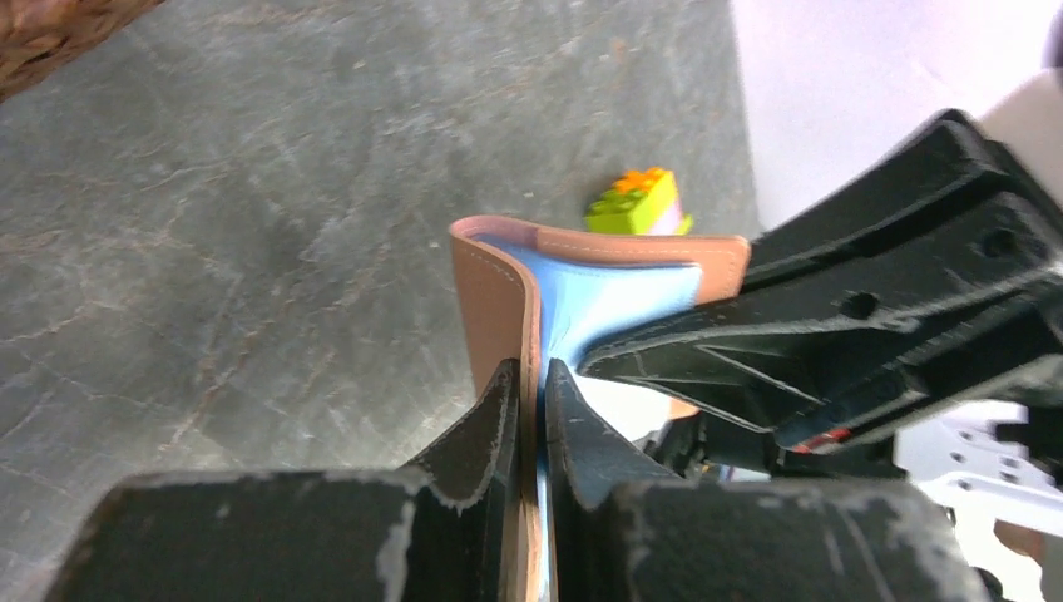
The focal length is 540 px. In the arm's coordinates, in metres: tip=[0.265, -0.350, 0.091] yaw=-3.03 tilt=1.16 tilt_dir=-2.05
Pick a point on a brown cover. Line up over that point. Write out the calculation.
Brown cover: at (499, 301)
Where the gripper would land: (350, 350)
Gap right in the picture ≈ -0.007 m (measured in the arm's xy plane; from this camera angle, the point appears right of the landing spot)
Gap up in the picture ≈ 0.019 m
Picture right, in the arm's axes = (cos(yaw), sin(yaw)) = (cos(-3.03), sin(-3.03)) = (-0.994, -0.111)
Picture up, in the arm's axes = (-sin(yaw), cos(yaw)) = (0.111, -0.994)
Move = gap right × picture right + gap up × picture up = -0.007 × (-0.994, -0.111) + 0.019 × (0.111, -0.994) = (0.009, -0.018) m
New position = tip + move = (0.265, -0.350) + (0.009, -0.018) = (0.274, -0.368) m
Distance to move = √(0.009² + (-0.018)²) = 0.02012 m
Lined up before the move (within 0.02 m)? 0.02012 ≥ 0.02, so no
